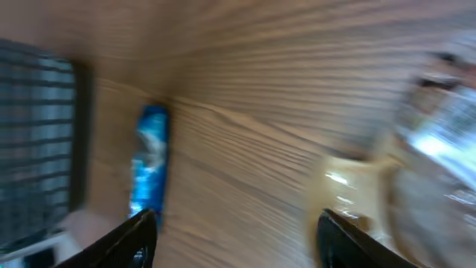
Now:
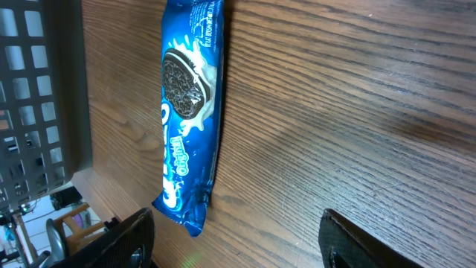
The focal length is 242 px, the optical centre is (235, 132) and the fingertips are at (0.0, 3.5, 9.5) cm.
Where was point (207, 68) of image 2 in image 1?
[160, 142]
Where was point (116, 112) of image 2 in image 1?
[109, 166]
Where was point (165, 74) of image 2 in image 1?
[138, 144]
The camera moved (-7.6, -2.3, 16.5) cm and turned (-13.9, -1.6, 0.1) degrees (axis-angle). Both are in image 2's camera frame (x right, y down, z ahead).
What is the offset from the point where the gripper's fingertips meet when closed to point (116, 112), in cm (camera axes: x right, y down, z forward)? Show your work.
Match in image 1: (109, 166)
Lens distortion: small
With the camera's turn undone = (109, 166) rotated by (13.9, 1.6, -0.1) degrees = (118, 107)
Shift in y = 107 - 112 = -5 px, too small to triangulate
Depth by eye ≈ 30.6 cm
Right of the camera ≈ -15.2 cm
Down from the camera ≈ -2.7 cm
Offset = (right, down, depth) - fingertips = (-15.2, -2.7, 30.6) - (0.0, 3.5, 9.5) = (-15.2, -6.2, 21.1) cm
Between the fingers? no
